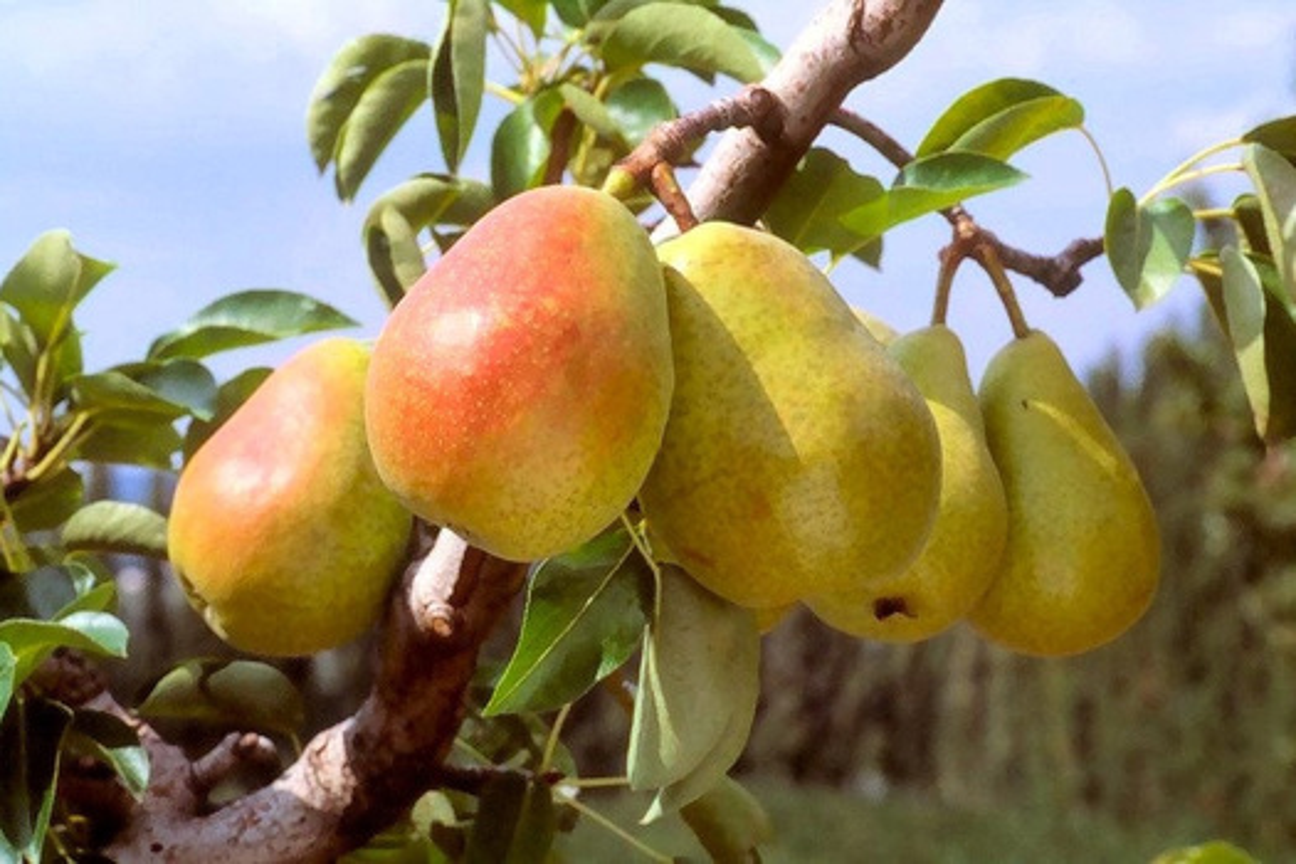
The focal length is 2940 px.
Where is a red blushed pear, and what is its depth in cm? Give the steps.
Location: (529, 376)
Edges: (470, 539), (593, 193)
Span in pixels = √((593 − 470)² + (539 − 193)²) = 367 px
Real span ≈ 8.5 cm
Depth = focal length × real span ÷ span in pixels = 2940 × 8.5 ÷ 367 = 68.1 cm
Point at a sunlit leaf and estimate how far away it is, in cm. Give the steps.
Location: (248, 324)
Edges: (149, 346), (351, 319)
Span in pixels = √((351 − 149)² + (346 − 319)²) = 204 px
Real span ≈ 6.6 cm
Depth = focal length × real span ÷ span in pixels = 2940 × 6.6 ÷ 204 = 95.1 cm
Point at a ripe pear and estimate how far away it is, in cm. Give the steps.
Location: (783, 430)
Edges: (724, 223), (828, 588)
Span in pixels = √((828 − 724)² + (588 − 223)²) = 380 px
Real span ≈ 9.0 cm
Depth = focal length × real span ÷ span in pixels = 2940 × 9.0 ÷ 380 = 69.6 cm
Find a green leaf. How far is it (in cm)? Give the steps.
Location: (692, 694)
Edges: (670, 810), (707, 591)
Span in pixels = √((707 − 670)² + (810 − 591)²) = 222 px
Real span ≈ 5.4 cm
Depth = focal length × real span ÷ span in pixels = 2940 × 5.4 ÷ 222 = 71.5 cm
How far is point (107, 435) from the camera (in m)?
0.95
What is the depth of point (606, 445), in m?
0.67
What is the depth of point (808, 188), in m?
0.79
